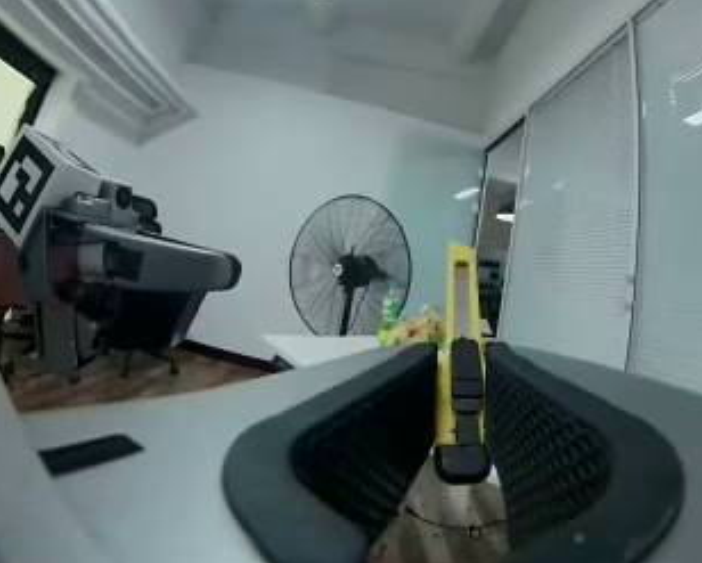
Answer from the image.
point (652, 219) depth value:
88 centimeters
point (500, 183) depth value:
262 centimeters
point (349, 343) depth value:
125 centimeters
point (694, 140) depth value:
66 centimeters
